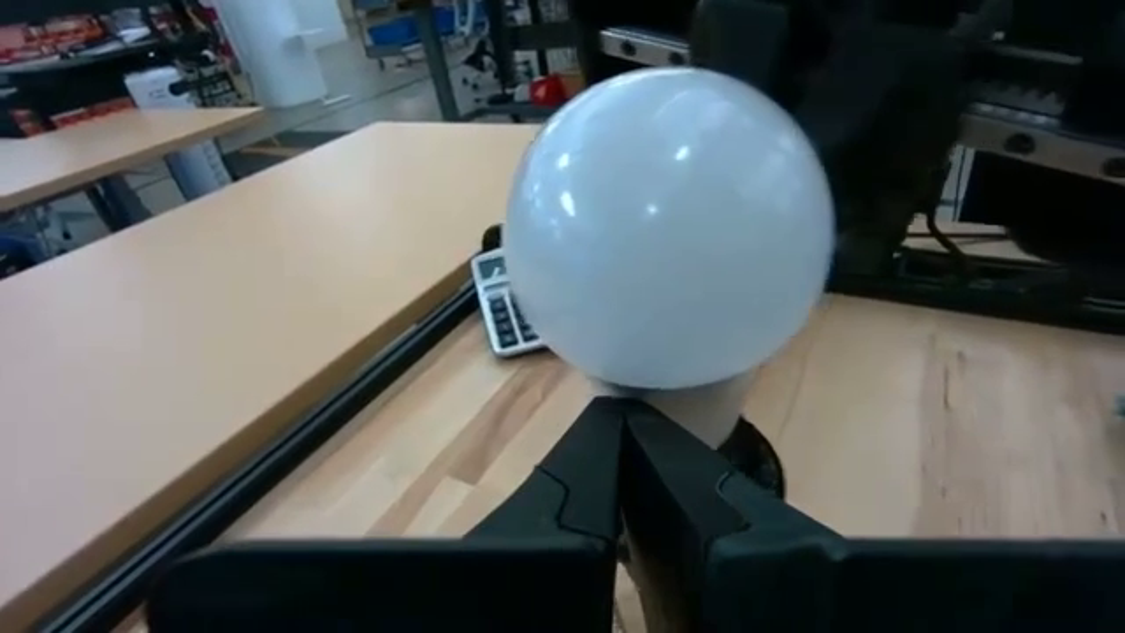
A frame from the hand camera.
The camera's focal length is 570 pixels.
Prompt: Suppose the calculator and the bulb were shifted, keeping their distances from the camera, so it looked straight through both. Which would be in front, the calculator or the bulb?
Response: The bulb.

Prompt: Scrolling through this picture from its lower end, which of the bulb or the calculator do you come across first?
Response: The calculator.

Prompt: Treating the picture as a map oriented with north at the top, which is further south: the calculator or the bulb?
Response: The calculator.

